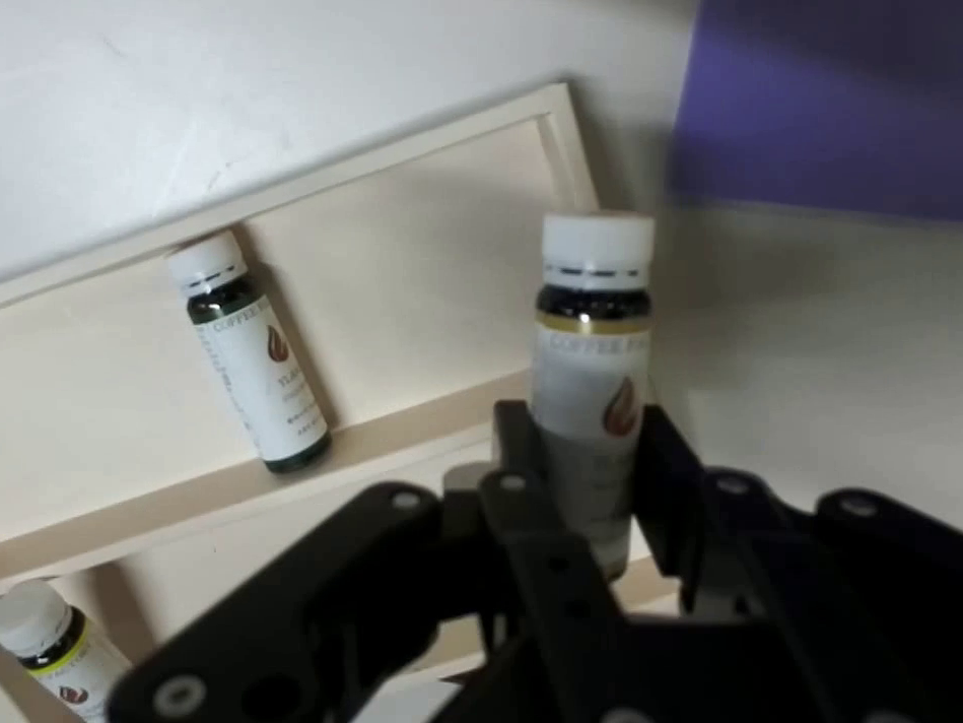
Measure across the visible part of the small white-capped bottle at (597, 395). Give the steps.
Physical span ~ 2.7 cm
Edges: (530, 389), (652, 400)
Apparent span = sqrt((652 - 530)**2 + (400 - 389)**2) = 122 px
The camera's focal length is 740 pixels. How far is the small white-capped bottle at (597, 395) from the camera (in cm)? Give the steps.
Depth = focal length * physical span / apparent span = 740 * 2.7 / 122 = 16.4 cm
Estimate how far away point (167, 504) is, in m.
0.259
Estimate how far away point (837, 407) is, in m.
0.264
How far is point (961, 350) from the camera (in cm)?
25.7
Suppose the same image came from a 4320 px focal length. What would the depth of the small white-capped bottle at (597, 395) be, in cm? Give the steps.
Depth = focal length * physical span / apparent span = 4320 * 2.7 / 122 = 95.6 cm
